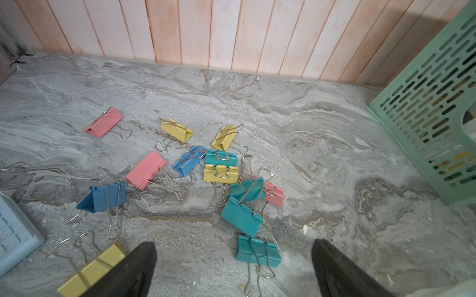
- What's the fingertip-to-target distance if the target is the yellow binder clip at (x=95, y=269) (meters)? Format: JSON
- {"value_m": 0.163}
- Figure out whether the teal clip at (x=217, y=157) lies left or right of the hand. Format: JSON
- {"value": "left"}
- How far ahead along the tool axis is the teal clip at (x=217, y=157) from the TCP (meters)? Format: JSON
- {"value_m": 0.155}
